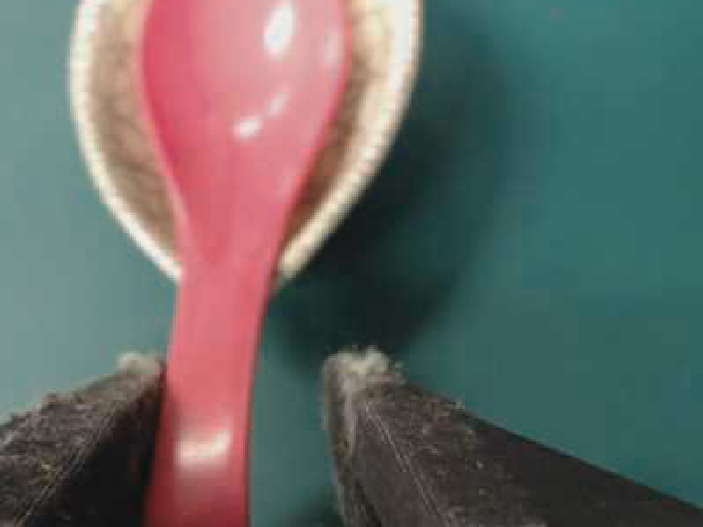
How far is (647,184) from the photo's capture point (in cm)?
21.6

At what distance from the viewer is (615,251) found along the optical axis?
0.21 m

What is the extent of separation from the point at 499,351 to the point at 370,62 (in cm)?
5.6

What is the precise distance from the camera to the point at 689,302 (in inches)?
7.99

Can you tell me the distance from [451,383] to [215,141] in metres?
0.06

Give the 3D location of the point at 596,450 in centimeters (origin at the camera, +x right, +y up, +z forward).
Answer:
(4.0, -3.1, 19.1)

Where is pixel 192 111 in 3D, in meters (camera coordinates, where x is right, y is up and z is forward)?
(-0.028, 0.027, 0.202)

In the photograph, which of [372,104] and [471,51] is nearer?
[372,104]

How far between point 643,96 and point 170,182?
0.09m

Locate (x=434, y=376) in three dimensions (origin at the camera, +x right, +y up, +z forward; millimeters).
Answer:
(14, -20, 200)

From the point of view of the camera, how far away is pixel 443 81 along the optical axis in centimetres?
23.2

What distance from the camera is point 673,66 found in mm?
228

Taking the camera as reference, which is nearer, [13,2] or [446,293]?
[446,293]

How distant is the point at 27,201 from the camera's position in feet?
0.74

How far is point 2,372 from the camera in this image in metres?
0.21

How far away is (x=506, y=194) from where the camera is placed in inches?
8.56

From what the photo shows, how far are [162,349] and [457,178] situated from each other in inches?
2.53

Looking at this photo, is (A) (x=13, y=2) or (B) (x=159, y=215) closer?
(B) (x=159, y=215)

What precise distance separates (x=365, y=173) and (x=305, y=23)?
3.2 cm

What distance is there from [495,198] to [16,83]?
105 mm

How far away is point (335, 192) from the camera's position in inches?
7.62
